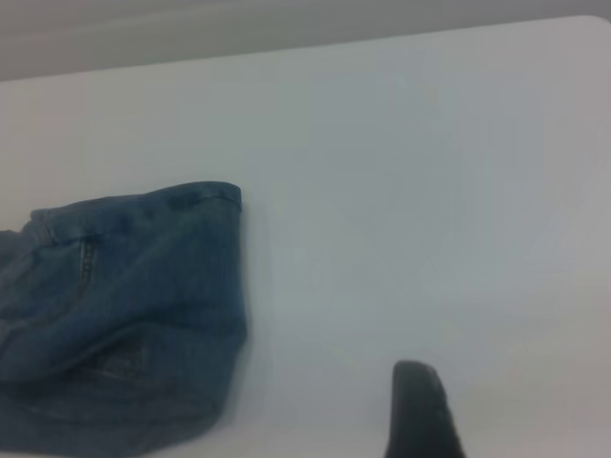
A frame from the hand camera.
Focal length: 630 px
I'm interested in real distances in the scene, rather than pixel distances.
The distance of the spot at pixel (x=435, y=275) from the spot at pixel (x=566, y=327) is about 107 mm.
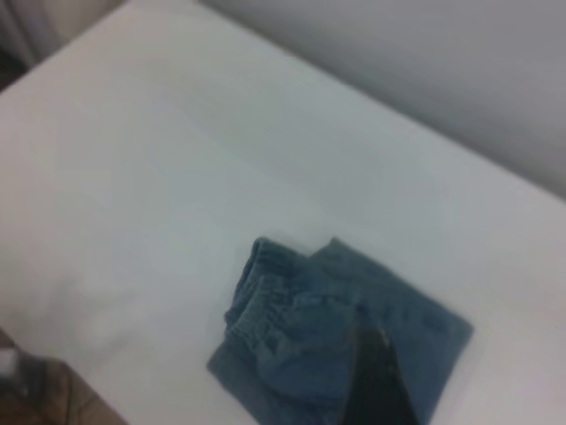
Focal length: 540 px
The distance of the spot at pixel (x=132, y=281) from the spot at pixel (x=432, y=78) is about 514 mm.
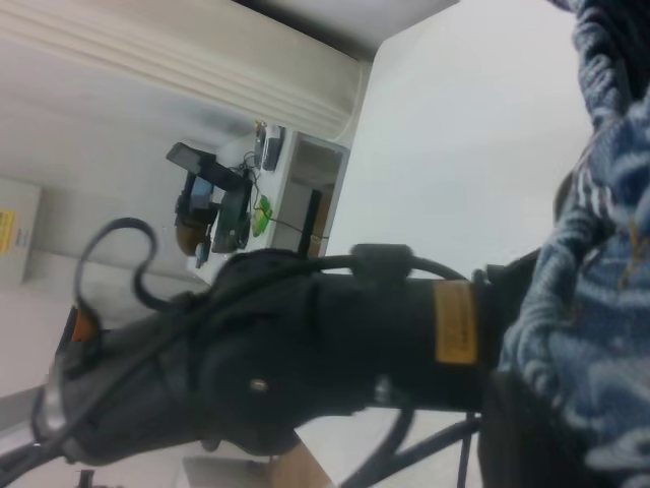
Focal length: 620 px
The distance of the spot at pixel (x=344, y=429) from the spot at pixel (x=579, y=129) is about 471 mm.
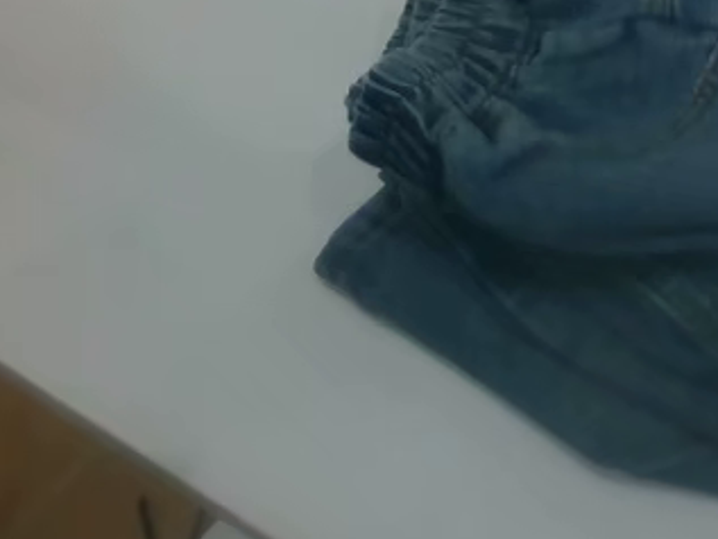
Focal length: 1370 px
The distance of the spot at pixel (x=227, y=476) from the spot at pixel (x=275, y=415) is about 31 mm.
